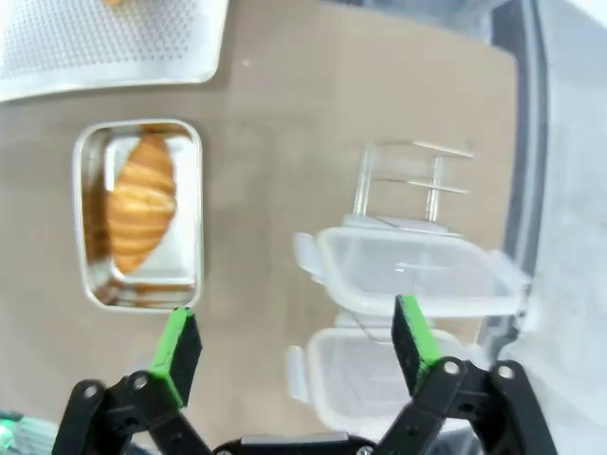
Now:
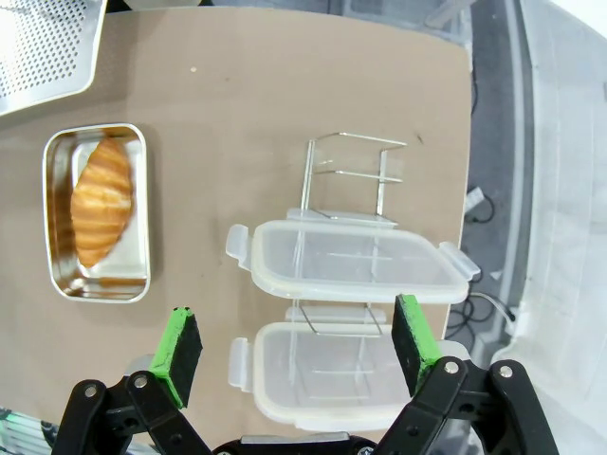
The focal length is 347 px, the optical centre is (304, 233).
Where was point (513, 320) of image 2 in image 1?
[521, 316]
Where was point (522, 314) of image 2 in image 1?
[530, 310]
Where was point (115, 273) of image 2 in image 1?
[153, 278]
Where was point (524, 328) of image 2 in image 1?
[533, 324]
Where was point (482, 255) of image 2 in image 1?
hidden
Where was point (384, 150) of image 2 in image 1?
[437, 157]
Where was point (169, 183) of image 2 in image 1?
[217, 184]
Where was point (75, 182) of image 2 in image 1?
[110, 181]
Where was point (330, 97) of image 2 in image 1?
[387, 100]
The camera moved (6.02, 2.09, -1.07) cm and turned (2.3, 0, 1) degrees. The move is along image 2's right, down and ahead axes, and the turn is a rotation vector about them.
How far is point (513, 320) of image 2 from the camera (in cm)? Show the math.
Match in image 1: (521, 316)
Lens distortion: too large to triangulate
Depth by eye ≈ 137.9 cm
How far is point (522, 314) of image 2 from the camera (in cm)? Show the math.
Match in image 1: (530, 310)
Lens distortion: too large to triangulate
Depth by eye ≈ 136.9 cm
